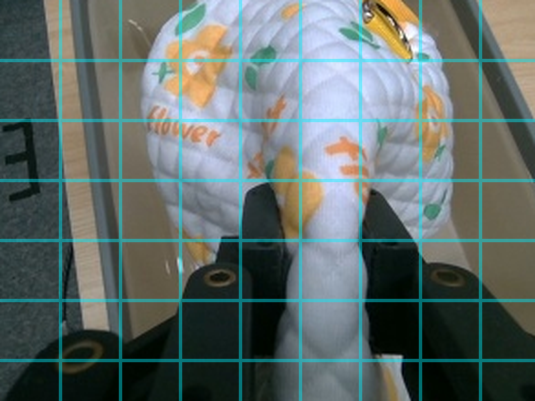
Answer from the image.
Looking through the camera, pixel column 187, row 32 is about 13.2 cm away.
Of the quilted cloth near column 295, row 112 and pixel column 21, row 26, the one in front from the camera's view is the quilted cloth near column 295, row 112.
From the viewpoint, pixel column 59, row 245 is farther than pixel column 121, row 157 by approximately 65.8 cm.
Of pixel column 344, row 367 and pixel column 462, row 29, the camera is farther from pixel column 462, row 29.
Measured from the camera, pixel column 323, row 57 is 8.7 cm away.
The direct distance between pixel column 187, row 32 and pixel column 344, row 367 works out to 11.4 cm.
